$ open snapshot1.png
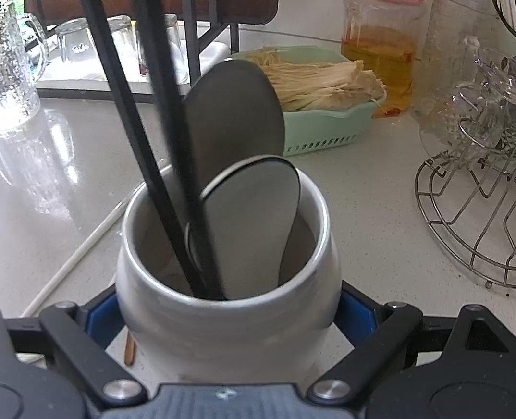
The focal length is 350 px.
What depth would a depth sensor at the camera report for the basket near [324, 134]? 12.0 inches
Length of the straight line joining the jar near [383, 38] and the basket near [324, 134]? 5.6 inches
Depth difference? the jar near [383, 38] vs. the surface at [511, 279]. 3.8 inches
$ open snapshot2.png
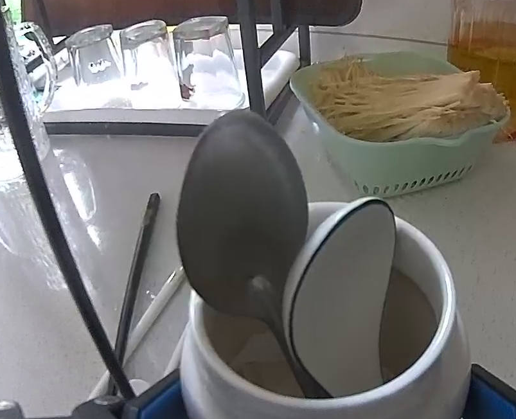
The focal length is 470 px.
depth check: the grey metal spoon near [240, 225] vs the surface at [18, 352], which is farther the surface at [18, 352]
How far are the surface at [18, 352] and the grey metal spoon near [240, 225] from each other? 9.4 inches
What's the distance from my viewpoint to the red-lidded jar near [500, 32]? 12.8 inches
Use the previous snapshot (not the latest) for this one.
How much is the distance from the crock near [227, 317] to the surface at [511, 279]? 10.5 inches
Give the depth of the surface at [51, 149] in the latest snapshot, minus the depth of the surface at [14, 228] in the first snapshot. 7.8 inches
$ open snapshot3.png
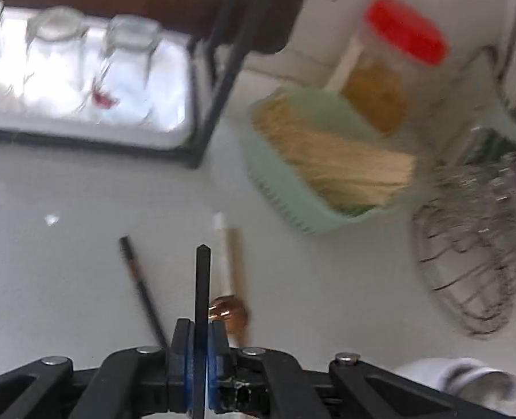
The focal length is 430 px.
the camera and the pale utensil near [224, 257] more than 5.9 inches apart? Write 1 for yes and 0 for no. 1
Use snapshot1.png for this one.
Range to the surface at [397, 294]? 9.0 inches
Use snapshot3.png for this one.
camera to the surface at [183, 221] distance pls 13.5 inches
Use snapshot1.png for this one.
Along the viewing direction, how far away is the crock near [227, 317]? 3.2 inches
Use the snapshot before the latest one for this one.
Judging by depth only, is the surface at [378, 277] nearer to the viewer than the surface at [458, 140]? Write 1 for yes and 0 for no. 1
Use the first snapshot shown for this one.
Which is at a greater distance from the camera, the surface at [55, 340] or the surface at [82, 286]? the surface at [82, 286]
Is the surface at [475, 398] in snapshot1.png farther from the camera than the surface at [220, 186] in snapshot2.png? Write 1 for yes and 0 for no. 0
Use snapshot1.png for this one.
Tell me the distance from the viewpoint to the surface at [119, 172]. 12.1 inches
